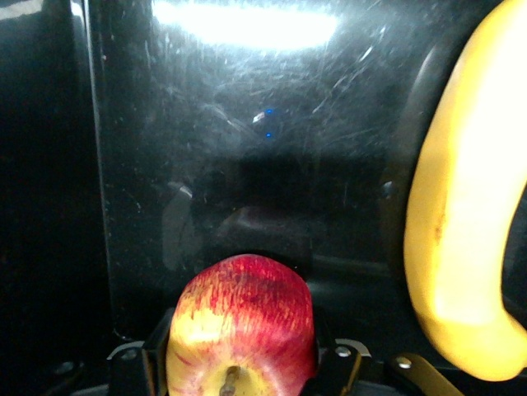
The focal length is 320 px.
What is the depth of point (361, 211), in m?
0.164
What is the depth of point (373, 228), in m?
0.167
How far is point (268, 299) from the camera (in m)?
0.130
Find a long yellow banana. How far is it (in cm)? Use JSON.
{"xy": [471, 173], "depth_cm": 12.2}
